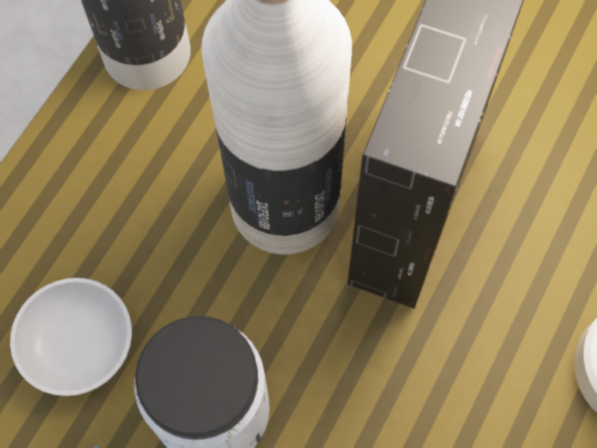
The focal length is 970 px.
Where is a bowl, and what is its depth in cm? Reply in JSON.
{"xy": [71, 337], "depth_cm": 73.9}
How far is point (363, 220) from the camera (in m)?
0.630
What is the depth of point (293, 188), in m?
0.651
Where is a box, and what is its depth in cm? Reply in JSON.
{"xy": [425, 142], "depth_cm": 54.8}
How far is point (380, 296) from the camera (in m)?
0.752
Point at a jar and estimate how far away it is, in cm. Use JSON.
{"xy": [202, 385], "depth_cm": 61.2}
